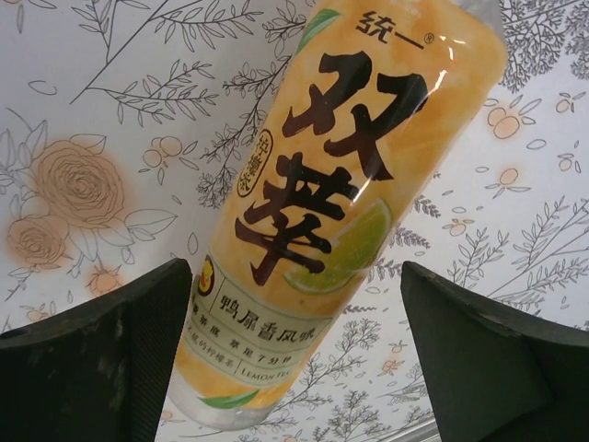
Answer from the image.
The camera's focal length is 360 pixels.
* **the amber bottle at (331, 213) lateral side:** Right.
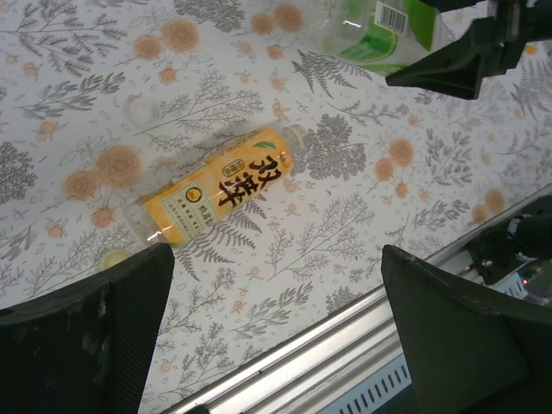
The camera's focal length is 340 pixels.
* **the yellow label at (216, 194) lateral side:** Left.
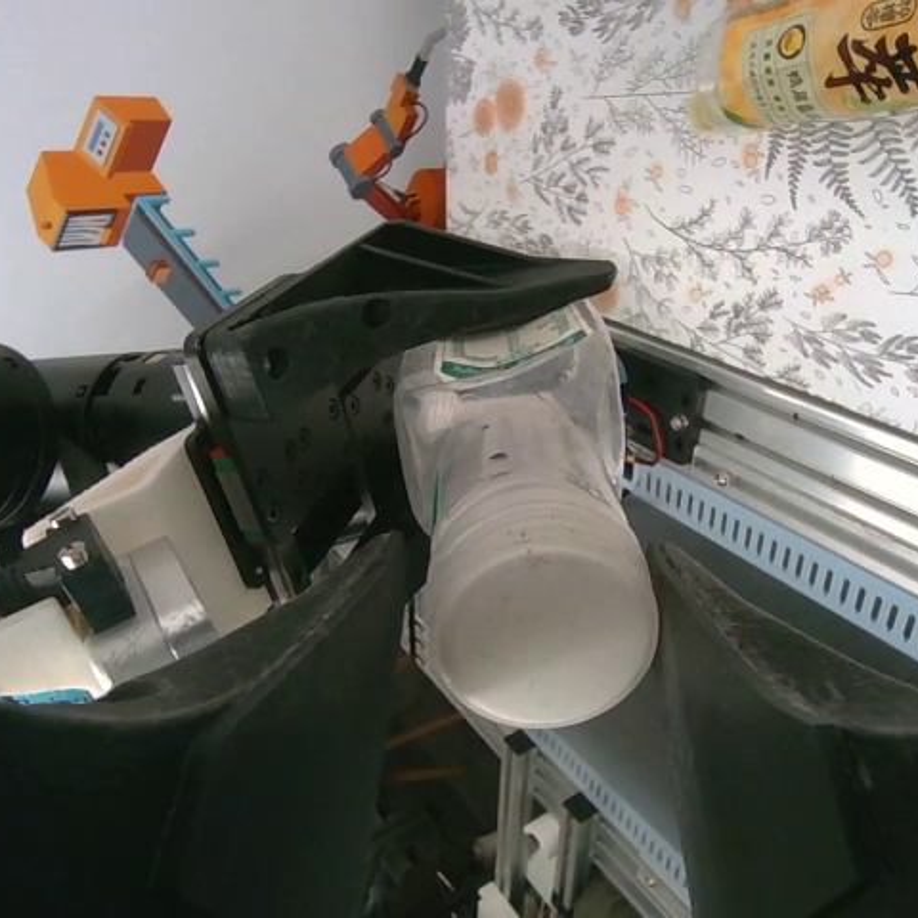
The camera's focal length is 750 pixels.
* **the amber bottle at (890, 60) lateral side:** Right.
